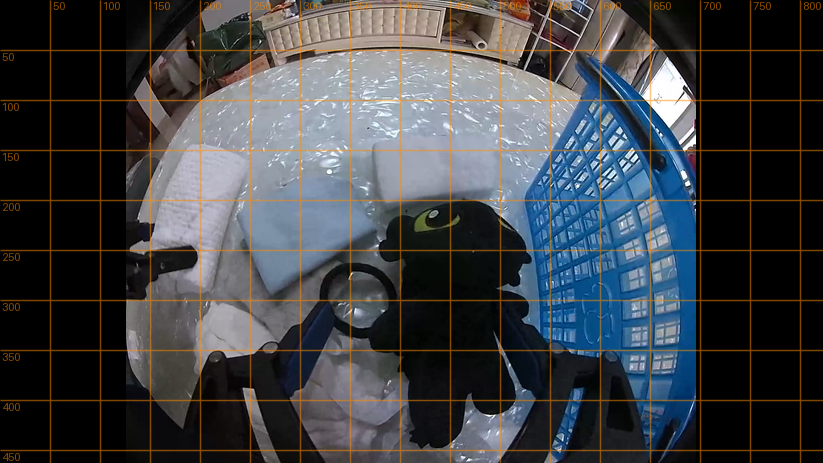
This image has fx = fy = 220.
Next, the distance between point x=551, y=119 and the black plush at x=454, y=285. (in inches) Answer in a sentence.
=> The 3D distance between point x=551, y=119 and the black plush at x=454, y=285 comes to 10.7 in.
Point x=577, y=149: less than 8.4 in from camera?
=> yes
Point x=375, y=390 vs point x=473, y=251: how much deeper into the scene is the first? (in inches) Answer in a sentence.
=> Along the optical axis, point x=375, y=390 is offset behind point x=473, y=251 by 0.9 in.
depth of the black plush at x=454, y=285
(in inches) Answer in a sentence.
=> The distance between the lens and the black plush at x=454, y=285 is 3.8 in.
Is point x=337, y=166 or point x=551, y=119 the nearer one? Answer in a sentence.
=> In this photo, of point x=337, y=166 and point x=551, y=119, the one closer to the camera is point x=337, y=166.
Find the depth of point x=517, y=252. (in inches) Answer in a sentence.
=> From where the picture was taken, point x=517, y=252 is about 3.5 in away.
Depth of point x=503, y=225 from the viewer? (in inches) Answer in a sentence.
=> From the viewpoint of this photo, point x=503, y=225 is 3.8 in away.
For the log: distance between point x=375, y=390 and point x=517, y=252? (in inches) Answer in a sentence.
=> From point x=375, y=390 to point x=517, y=252 it is 4.5 in.
